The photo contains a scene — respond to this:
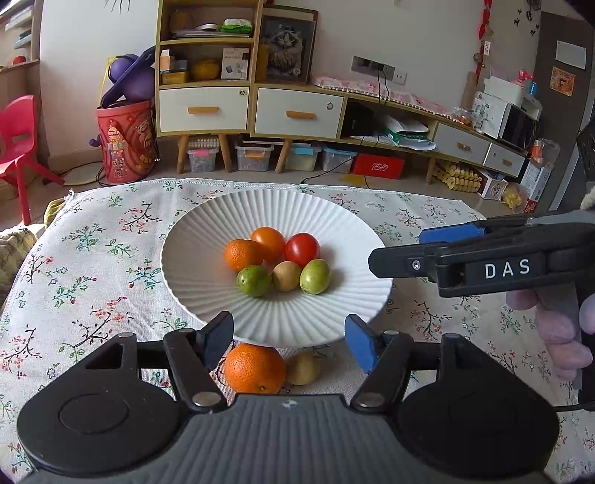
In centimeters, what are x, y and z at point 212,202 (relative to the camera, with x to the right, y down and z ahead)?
(-8.5, -5.8, 29.5)

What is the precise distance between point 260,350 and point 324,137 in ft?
3.685

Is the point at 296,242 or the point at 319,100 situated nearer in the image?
the point at 296,242

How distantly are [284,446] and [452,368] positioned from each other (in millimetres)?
53

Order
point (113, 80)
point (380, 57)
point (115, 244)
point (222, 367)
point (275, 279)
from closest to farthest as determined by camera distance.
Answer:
point (222, 367)
point (275, 279)
point (115, 244)
point (113, 80)
point (380, 57)

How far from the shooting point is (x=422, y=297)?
27.9 cm

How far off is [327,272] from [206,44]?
1160mm

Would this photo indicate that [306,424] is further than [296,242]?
No

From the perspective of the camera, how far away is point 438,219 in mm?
438

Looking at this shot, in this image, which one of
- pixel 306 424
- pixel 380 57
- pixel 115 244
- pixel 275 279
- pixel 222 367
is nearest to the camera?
pixel 306 424

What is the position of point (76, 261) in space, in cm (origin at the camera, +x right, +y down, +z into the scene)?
(-23.3, 0.7, 23.8)

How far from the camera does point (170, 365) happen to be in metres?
0.076

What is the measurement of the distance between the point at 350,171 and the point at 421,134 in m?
0.437

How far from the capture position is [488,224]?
0.162 metres

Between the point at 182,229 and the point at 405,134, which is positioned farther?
the point at 405,134

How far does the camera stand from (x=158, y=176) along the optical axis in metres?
1.096

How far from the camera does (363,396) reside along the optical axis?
6.1 centimetres

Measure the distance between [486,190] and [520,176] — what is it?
0.456 metres

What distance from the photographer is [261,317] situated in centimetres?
20.7

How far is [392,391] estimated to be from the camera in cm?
6.2

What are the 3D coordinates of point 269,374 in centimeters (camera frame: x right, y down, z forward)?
(-1.3, 7.6, 16.6)

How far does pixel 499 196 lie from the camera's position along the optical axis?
1497 mm

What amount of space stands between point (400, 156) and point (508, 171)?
0.932 m
